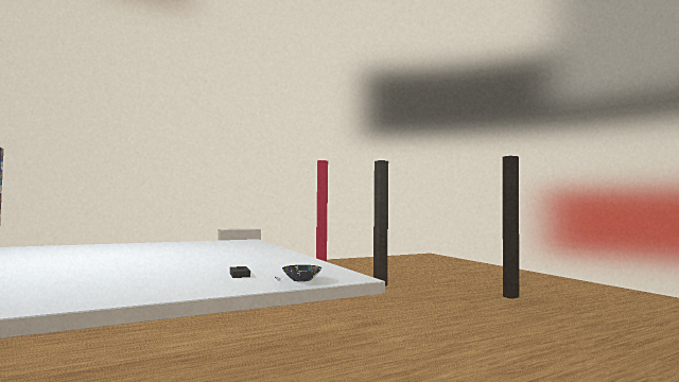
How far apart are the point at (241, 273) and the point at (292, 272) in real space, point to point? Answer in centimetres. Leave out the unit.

14.1

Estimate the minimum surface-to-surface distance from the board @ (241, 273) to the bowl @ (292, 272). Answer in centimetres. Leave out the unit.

8.2

